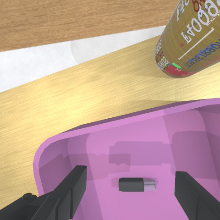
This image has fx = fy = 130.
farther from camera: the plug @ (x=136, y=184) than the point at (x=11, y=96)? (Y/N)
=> N
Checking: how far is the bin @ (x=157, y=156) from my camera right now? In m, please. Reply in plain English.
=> The range from the camera to the bin @ (x=157, y=156) is 0.179 metres.
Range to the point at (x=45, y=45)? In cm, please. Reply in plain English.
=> The point at (x=45, y=45) is at a depth of 19.7 centimetres.
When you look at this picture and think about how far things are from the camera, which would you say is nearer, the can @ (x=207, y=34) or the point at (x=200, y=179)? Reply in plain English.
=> The can @ (x=207, y=34) and the point at (x=200, y=179) differ in depth, and the closer of them is the can @ (x=207, y=34).
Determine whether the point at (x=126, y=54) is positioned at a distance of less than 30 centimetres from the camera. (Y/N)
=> Y
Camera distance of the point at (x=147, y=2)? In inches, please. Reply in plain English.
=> The estimated depth of the point at (x=147, y=2) from the camera is 36.3 inches.
